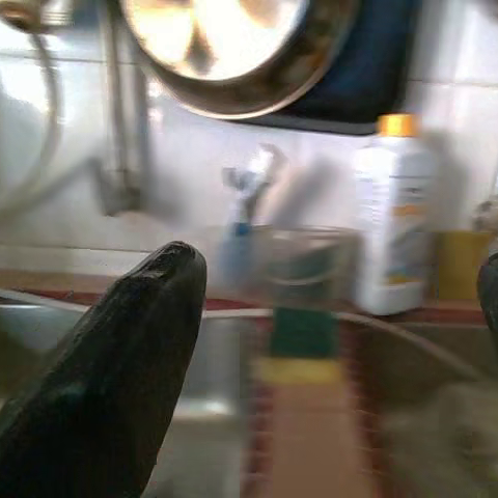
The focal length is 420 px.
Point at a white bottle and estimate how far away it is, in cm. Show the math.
Location: (394, 218)
Endpoints: (395, 314), (396, 113)
Apparent size = √((396 − 395)² + (314 − 113)²) = 201 px
Real size ≈ 22.3 cm
Distance from the camera = focal length × real size ÷ apparent size = 420 × 22.3 ÷ 201 = 46.6 cm
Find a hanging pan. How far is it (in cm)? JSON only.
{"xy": [234, 47], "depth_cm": 42.5}
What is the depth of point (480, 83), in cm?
50.8
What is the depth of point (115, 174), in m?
0.484
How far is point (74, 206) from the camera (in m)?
0.536
